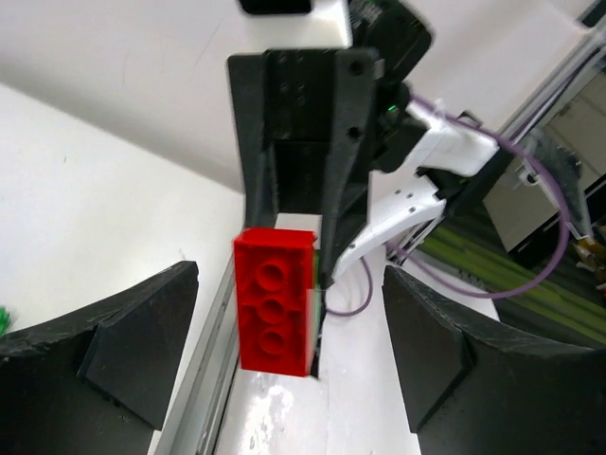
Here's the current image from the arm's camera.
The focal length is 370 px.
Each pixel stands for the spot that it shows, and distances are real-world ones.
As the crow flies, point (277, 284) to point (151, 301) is 5.8 cm.
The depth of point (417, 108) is 39.2 cm.
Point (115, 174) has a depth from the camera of 67.4 cm.
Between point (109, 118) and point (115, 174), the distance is 18.3 cm.
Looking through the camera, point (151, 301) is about 10.5 cm away.
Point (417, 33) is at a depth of 26.2 cm.
